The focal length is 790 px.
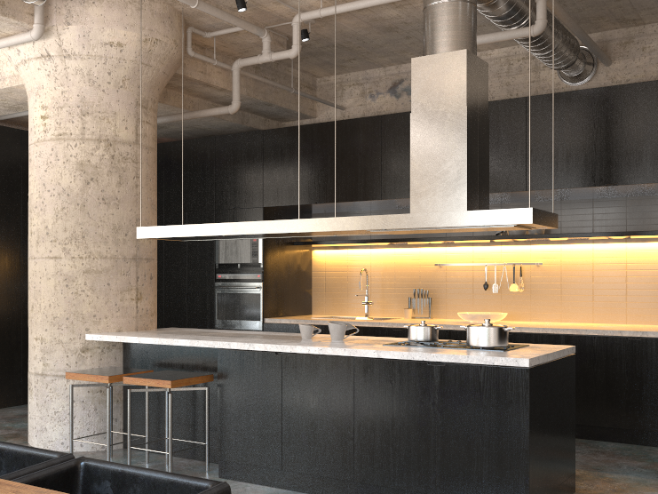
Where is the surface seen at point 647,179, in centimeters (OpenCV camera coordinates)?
(263, -55, 664)

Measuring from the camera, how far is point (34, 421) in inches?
250

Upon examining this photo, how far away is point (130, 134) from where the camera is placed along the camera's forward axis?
21.3ft

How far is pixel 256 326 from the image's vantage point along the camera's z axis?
8.64 m

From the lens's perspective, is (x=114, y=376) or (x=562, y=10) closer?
(x=114, y=376)

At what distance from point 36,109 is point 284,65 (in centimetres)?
331

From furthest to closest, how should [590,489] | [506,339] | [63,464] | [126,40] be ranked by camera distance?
1. [126,40]
2. [590,489]
3. [506,339]
4. [63,464]

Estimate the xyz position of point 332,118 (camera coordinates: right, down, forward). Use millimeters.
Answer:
(39, -1521, 9433)

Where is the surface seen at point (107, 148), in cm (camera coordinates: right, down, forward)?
(-180, -79, 634)

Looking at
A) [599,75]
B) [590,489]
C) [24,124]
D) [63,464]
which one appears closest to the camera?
[63,464]

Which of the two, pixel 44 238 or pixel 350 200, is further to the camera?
pixel 350 200

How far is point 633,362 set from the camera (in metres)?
6.63

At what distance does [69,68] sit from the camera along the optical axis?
6256mm

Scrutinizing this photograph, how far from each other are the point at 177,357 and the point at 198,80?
9.80 feet

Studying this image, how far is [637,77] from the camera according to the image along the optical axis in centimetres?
769

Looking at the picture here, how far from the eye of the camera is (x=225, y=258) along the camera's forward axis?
8.90 m

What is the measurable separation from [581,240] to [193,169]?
14.3 ft

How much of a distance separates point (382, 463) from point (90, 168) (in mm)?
3347

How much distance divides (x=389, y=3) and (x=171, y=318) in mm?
4440

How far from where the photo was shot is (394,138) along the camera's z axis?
25.8ft

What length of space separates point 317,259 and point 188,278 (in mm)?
1547

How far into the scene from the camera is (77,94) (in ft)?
20.7

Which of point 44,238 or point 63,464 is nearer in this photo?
point 63,464
